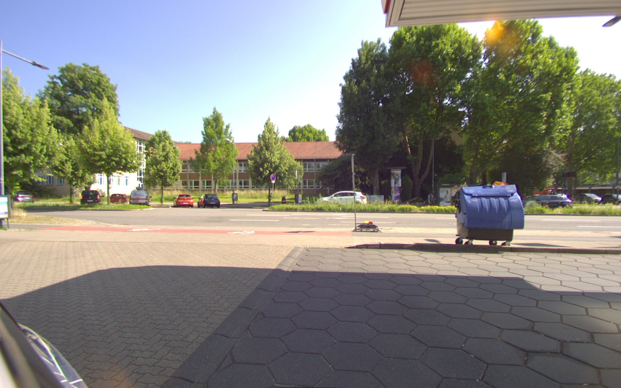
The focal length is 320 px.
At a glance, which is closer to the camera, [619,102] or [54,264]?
[54,264]

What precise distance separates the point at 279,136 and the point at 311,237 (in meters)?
23.0

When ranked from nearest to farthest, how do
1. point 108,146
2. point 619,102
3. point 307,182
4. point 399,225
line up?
point 399,225 < point 108,146 < point 619,102 < point 307,182

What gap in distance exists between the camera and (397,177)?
38.9 meters

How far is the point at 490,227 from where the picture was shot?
752 centimetres

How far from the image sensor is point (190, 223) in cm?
1894

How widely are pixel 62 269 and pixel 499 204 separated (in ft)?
31.9

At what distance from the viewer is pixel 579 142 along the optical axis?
1819 inches

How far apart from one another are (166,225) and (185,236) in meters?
6.46

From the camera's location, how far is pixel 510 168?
40.0 m

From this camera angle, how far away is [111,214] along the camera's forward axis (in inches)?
1003

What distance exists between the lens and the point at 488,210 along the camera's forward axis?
24.7 ft

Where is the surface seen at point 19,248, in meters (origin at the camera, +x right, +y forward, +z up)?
(-8.11, 9.14, -1.52)

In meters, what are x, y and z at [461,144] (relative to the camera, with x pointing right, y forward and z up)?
(21.91, 45.32, 6.59)

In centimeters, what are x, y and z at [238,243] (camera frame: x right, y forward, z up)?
(-207, 990, -152)

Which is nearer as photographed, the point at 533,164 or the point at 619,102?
the point at 533,164

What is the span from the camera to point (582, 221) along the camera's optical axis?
63.5 ft

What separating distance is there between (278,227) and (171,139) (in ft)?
162

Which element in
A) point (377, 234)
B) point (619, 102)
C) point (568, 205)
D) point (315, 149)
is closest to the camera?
point (377, 234)

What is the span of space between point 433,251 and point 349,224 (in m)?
10.2

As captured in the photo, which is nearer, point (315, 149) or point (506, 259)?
point (506, 259)

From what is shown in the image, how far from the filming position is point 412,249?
25.6ft

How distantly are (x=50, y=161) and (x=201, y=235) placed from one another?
1448 centimetres
